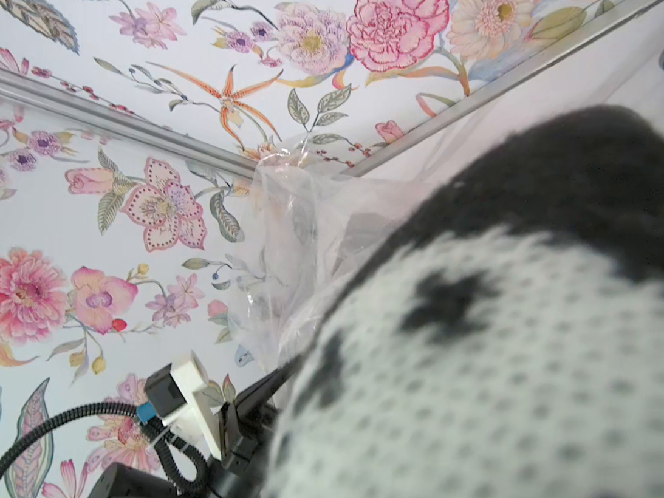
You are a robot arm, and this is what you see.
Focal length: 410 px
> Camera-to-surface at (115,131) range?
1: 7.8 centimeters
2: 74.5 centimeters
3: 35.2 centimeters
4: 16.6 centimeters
2: 74.5 centimeters
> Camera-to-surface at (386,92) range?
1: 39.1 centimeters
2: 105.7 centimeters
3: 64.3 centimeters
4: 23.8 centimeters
3: 64.3 centimeters
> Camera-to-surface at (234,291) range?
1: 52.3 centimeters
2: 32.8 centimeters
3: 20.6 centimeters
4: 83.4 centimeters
4: 83.4 centimeters
